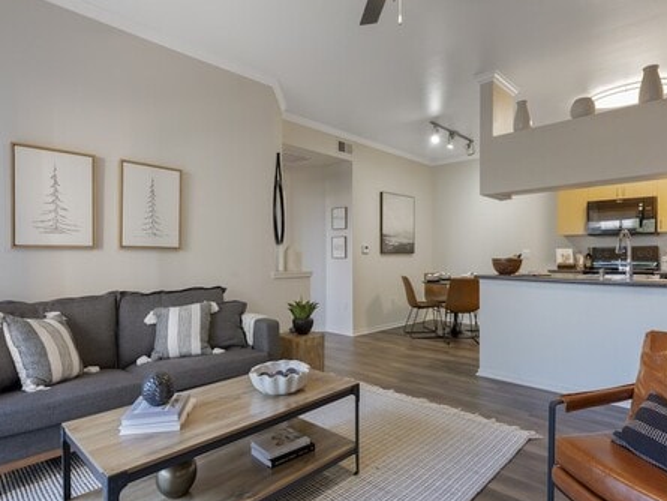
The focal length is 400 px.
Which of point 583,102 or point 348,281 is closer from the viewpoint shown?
point 583,102

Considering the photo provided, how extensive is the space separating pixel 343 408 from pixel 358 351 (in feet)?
6.02

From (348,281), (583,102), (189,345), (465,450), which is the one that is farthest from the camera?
(348,281)

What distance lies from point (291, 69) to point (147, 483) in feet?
10.9

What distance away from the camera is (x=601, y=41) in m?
3.02

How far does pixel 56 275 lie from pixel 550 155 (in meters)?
3.90

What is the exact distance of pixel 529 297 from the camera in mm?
3495

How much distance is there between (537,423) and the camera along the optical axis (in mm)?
2656

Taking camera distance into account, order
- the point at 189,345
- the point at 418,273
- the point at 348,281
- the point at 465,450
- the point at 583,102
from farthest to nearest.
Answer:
the point at 418,273 > the point at 348,281 > the point at 583,102 > the point at 189,345 > the point at 465,450

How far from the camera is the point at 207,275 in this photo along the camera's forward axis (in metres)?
3.56

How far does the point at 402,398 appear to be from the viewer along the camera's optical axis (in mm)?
3156

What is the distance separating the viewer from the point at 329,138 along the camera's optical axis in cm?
528

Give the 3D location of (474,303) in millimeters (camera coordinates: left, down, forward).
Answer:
(-1821, 686, 5010)

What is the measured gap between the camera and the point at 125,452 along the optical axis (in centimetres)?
139

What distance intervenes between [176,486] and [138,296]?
1.62 meters

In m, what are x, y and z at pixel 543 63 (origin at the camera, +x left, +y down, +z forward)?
(-1.85, -1.63, 3.44)

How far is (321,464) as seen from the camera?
1872mm

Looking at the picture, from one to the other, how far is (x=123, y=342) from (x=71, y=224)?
34.8 inches

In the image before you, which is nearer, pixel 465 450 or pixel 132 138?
pixel 465 450

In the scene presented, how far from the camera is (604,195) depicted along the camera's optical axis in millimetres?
5124

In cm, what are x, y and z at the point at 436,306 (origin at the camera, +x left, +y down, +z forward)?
(-148, 80, 555)

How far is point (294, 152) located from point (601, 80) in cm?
338

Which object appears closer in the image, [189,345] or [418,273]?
[189,345]
